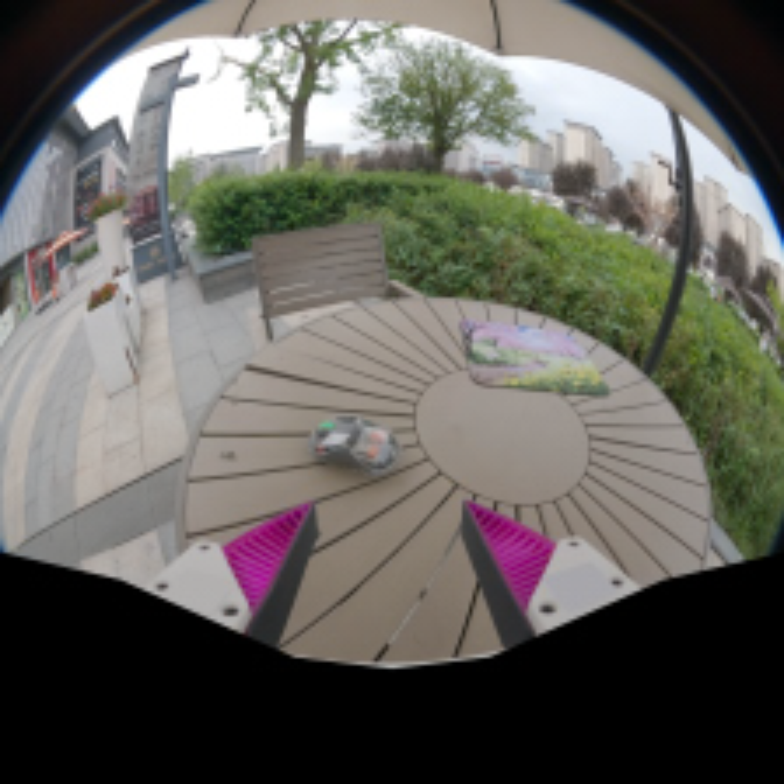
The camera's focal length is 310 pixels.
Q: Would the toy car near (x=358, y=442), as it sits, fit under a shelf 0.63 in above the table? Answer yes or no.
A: no
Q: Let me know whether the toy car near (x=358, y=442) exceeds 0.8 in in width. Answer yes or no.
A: yes
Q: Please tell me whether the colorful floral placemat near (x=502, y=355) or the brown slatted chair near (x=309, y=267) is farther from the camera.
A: brown slatted chair
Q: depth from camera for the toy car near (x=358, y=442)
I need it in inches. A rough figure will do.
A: 13
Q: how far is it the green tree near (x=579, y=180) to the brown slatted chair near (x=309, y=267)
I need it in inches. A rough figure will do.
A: 221
